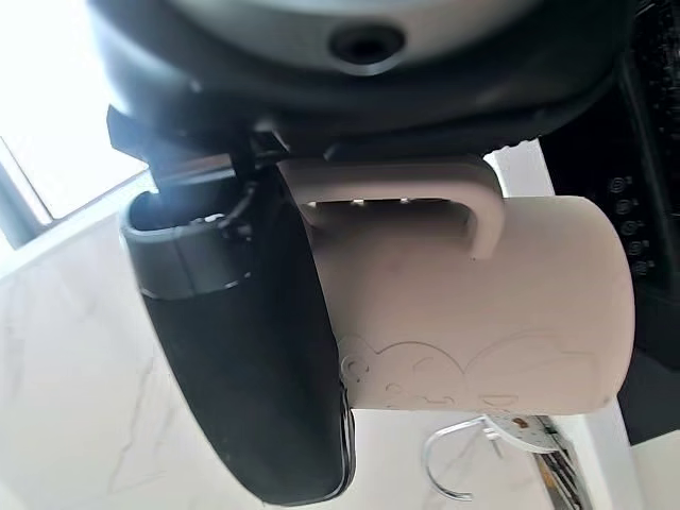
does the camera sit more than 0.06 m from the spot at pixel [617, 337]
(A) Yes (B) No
A
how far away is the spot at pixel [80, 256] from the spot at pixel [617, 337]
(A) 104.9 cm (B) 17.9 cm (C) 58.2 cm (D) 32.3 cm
A
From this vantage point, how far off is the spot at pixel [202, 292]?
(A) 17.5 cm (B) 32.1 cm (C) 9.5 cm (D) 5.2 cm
D
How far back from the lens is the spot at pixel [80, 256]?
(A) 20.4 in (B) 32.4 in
B
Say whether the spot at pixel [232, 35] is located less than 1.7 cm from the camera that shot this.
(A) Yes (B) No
B
